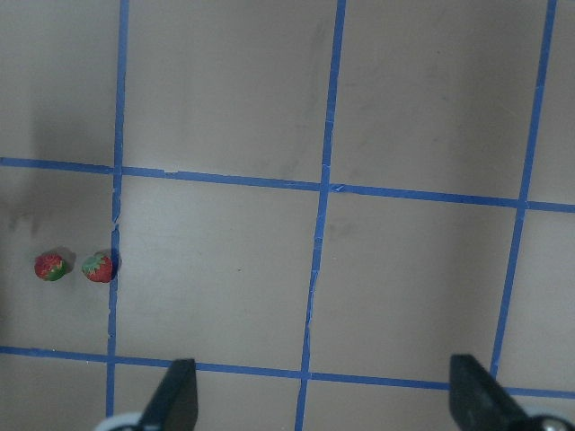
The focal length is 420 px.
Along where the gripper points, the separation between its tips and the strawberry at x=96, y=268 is 0.313 m.
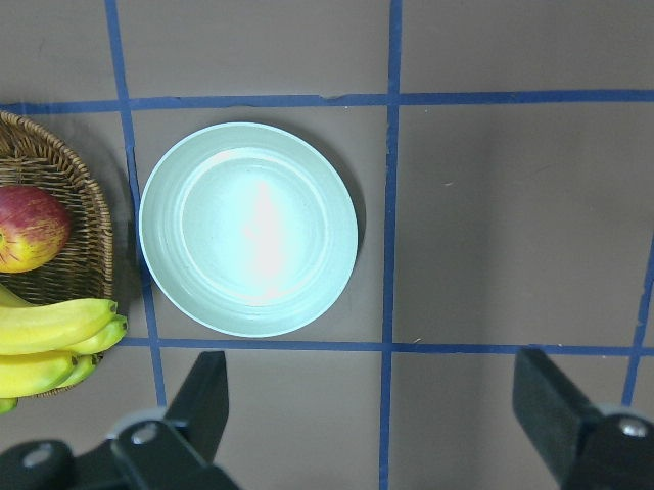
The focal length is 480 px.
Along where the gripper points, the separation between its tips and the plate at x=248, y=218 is 0.287 m.
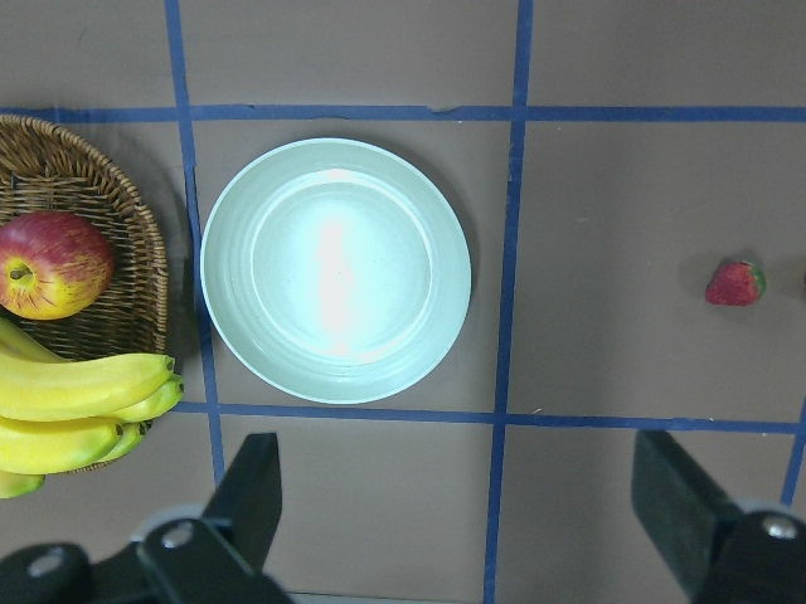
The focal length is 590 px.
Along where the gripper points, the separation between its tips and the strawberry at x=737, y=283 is 0.261 m.
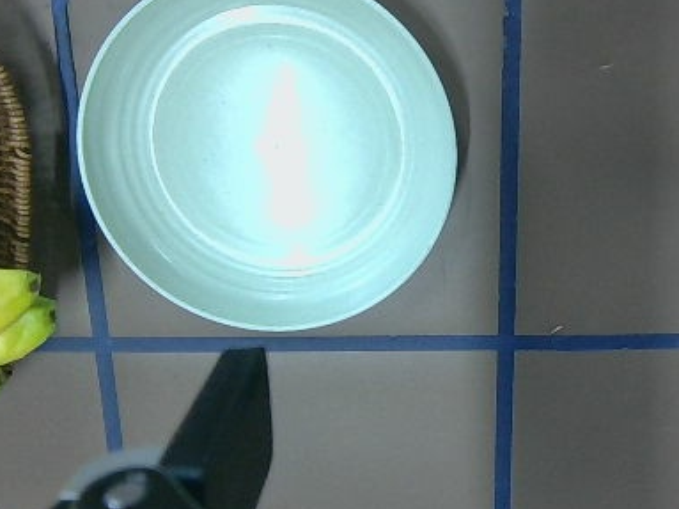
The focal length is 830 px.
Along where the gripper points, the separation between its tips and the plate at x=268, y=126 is 0.291 m.
